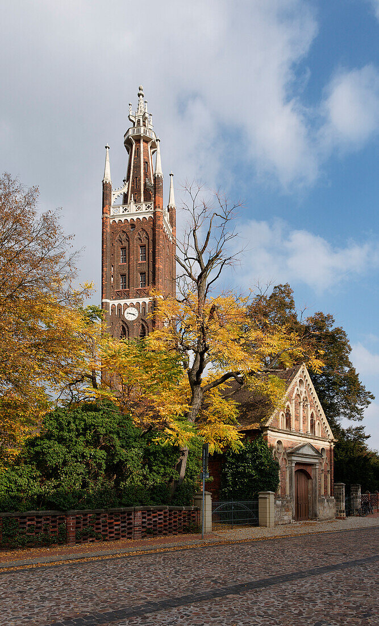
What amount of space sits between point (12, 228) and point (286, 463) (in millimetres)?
17986

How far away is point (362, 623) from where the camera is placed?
6723 millimetres

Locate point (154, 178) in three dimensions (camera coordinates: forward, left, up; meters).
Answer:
(59.47, 3.93, 15.17)

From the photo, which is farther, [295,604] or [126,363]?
[126,363]

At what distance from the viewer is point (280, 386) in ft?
77.7

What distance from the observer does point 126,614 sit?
7148 millimetres

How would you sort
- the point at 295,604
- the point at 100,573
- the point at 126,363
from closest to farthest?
the point at 295,604 < the point at 100,573 < the point at 126,363

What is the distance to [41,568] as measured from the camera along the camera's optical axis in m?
11.2

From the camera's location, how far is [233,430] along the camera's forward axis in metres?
20.0

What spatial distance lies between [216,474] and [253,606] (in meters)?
19.7

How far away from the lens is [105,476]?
1797 centimetres

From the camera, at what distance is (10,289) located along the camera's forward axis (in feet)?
50.0

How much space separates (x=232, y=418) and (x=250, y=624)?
49.1 feet

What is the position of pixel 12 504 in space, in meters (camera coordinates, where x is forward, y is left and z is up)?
(14.59, 4.91, -5.32)

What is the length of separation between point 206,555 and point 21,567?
15.1ft

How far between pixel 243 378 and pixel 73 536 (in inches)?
359

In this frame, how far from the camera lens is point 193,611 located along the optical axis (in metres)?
7.32

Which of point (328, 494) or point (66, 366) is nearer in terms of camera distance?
point (66, 366)

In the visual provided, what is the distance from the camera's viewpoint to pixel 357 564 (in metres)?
11.7

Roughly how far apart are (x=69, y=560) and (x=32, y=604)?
4.76 metres

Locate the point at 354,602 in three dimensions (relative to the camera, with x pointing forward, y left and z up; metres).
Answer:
(7.87, -2.48, -4.34)

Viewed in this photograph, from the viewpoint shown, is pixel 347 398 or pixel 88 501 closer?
pixel 88 501

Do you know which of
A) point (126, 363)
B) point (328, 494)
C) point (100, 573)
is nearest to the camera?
point (100, 573)
